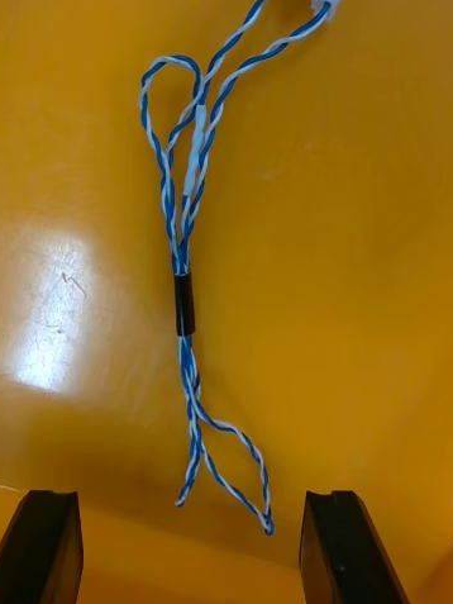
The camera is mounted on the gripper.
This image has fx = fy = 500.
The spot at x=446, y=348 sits 0.162m from the camera.
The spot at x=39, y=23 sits 0.114m from the camera.
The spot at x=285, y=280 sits 0.149m from the camera.
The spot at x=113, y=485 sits 0.181m from the camera.
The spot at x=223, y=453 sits 0.176m from the camera.
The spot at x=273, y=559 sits 0.200m from the camera.
